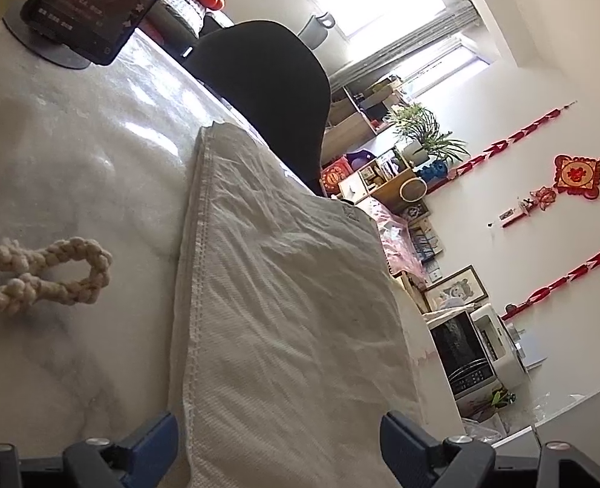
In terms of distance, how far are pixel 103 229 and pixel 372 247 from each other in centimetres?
33.0

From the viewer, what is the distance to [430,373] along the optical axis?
61.8 cm

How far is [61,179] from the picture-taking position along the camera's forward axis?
8.14 inches

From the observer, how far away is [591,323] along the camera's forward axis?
218.6cm

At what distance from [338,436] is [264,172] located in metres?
0.253

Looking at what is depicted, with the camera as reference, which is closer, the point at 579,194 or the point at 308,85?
the point at 308,85

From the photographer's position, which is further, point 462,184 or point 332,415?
point 462,184

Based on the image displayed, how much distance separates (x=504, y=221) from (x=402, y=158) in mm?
1093

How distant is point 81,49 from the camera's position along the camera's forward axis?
0.813 ft

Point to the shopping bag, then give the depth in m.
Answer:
(284, 330), 0.292 m

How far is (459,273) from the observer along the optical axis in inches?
116.80

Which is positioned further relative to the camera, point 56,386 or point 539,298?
point 539,298

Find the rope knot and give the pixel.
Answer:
[18, 282]

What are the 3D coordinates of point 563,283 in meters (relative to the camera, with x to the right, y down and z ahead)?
(1.633, 0.184, 2.443)

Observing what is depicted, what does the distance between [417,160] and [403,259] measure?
44.12 inches

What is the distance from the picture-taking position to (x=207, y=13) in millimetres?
3031

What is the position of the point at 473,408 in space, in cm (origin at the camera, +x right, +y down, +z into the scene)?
(95.6, 86.1, 219.4)

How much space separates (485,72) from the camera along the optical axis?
410.2cm

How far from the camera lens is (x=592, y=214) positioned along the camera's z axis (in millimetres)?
2561
